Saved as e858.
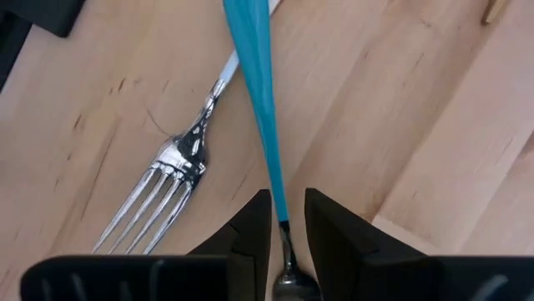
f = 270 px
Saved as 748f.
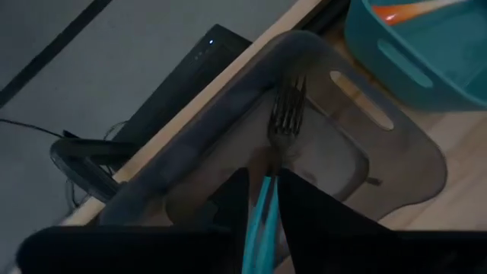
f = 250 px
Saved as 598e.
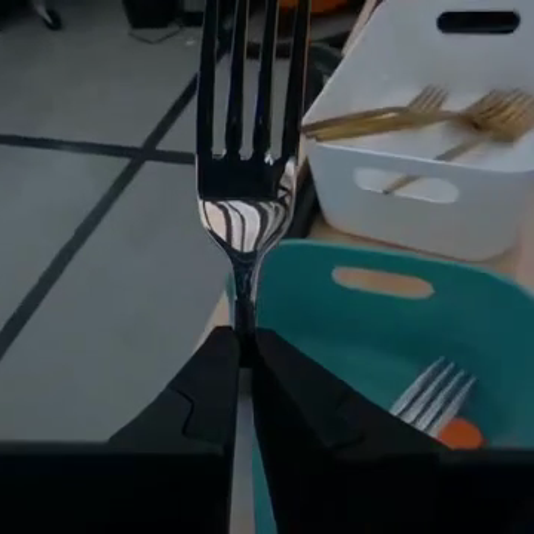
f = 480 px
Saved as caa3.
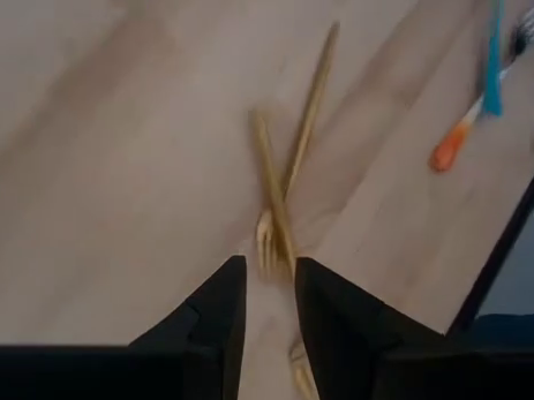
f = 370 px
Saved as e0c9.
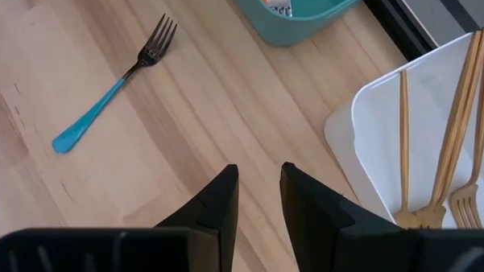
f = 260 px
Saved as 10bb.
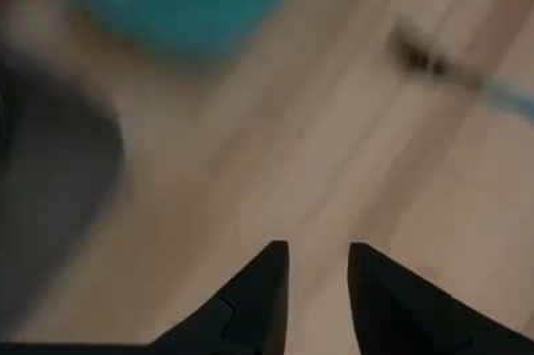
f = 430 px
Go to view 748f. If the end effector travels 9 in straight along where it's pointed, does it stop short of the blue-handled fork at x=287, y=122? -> No.
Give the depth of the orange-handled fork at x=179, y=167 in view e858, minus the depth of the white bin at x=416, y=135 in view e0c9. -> -5.7 in.
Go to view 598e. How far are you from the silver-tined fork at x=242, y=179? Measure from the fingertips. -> Approximately 1.6 in.
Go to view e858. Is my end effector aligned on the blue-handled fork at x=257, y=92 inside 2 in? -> Yes.
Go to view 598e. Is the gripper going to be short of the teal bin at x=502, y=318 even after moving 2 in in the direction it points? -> Yes.
